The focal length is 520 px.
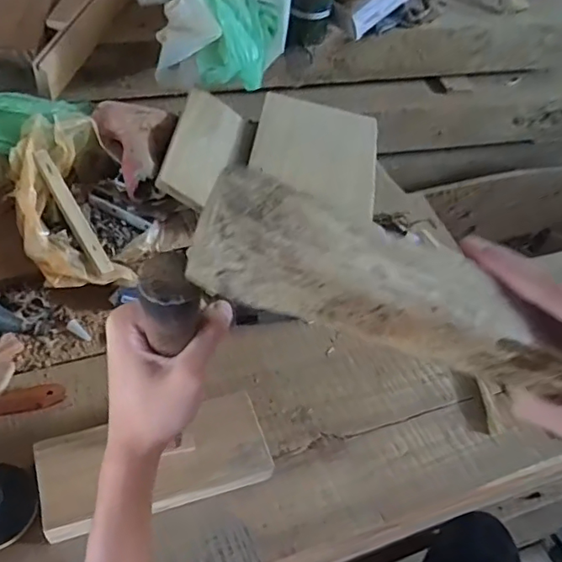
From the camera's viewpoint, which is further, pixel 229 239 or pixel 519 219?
pixel 519 219

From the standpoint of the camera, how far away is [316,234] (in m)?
0.251

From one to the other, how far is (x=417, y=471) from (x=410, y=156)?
0.884 m

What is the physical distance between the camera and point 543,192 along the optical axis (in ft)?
4.888

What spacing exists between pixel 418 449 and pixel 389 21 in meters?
0.860

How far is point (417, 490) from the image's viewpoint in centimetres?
59.8

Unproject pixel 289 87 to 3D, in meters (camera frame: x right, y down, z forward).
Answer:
(0.011, -0.401, 1.171)

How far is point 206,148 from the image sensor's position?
30.27 inches

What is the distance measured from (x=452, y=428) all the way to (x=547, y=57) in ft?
3.465

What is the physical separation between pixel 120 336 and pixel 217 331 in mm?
63

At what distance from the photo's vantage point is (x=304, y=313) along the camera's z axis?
27.5 centimetres

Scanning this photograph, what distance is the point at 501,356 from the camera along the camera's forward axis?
11.40 inches

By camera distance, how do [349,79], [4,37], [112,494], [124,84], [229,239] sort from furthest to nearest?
[349,79]
[124,84]
[4,37]
[112,494]
[229,239]

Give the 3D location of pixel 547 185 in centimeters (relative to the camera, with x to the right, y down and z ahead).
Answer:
(68.5, -23.5, 148.3)

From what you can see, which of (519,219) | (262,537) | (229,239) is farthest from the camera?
(519,219)

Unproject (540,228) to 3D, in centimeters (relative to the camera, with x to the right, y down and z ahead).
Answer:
(73.4, -13.6, 160.9)

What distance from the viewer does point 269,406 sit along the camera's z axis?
0.628 m

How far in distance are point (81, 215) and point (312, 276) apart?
1.677 ft

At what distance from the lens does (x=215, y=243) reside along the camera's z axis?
23.4 cm

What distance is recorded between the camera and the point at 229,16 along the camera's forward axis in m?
0.811

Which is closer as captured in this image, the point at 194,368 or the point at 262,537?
the point at 194,368

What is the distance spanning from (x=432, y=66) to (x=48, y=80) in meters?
0.838

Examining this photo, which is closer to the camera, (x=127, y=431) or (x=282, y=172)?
(x=127, y=431)
